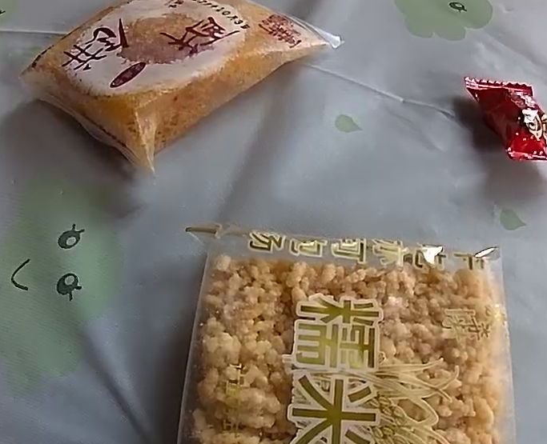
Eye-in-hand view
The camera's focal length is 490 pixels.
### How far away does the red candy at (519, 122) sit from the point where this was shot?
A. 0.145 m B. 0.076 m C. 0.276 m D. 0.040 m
A

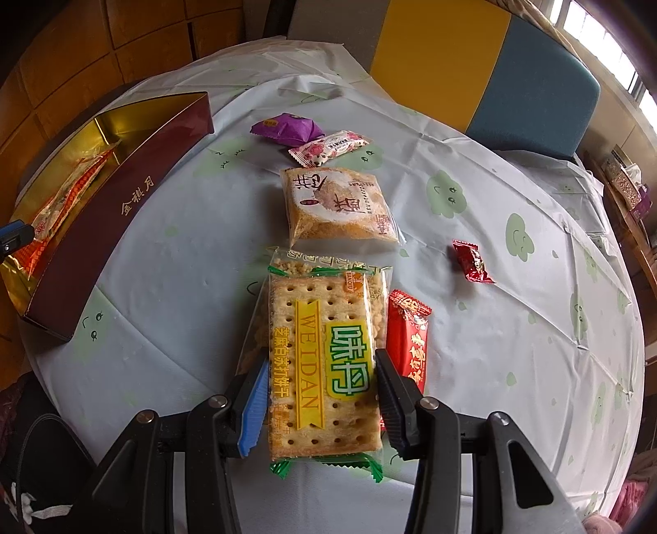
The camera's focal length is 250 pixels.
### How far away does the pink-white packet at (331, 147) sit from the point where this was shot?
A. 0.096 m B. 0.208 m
B

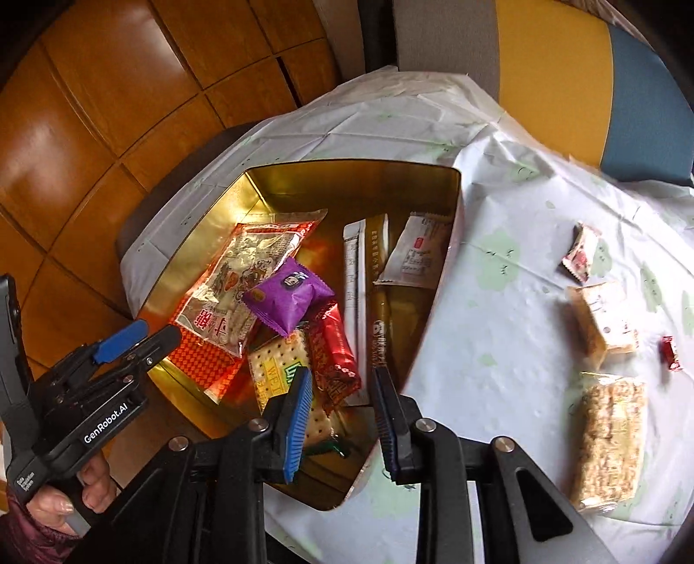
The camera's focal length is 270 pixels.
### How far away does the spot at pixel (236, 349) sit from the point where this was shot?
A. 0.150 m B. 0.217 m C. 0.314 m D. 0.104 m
B

